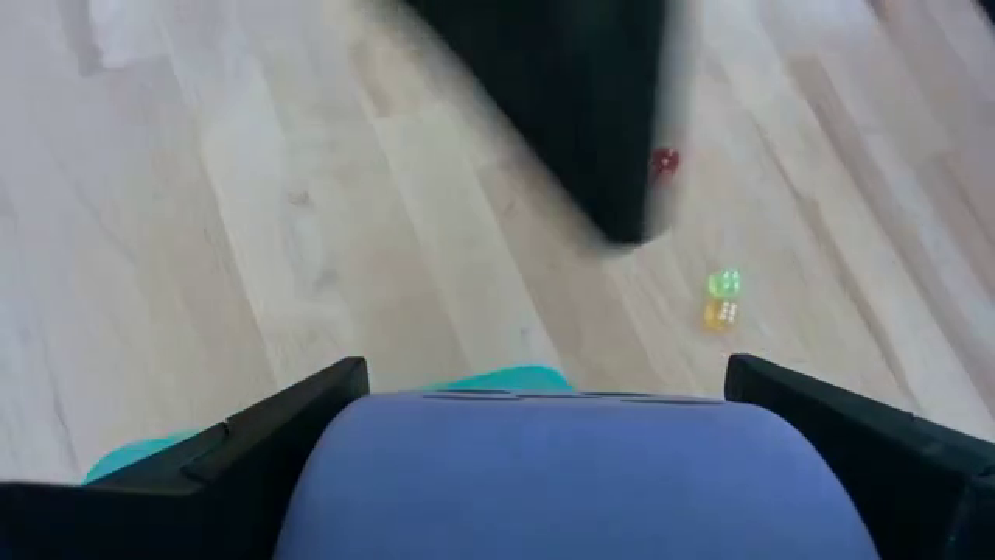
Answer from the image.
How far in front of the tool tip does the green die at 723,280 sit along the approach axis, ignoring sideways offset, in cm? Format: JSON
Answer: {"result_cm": 18.6}
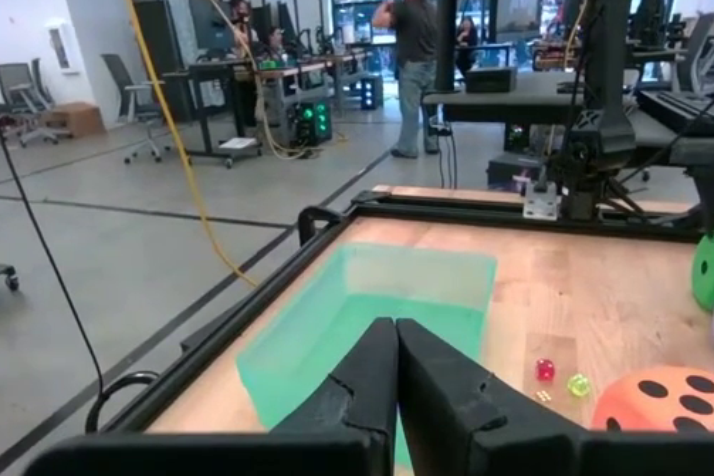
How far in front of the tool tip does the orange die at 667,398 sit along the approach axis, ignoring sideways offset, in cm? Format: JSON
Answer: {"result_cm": 14.1}
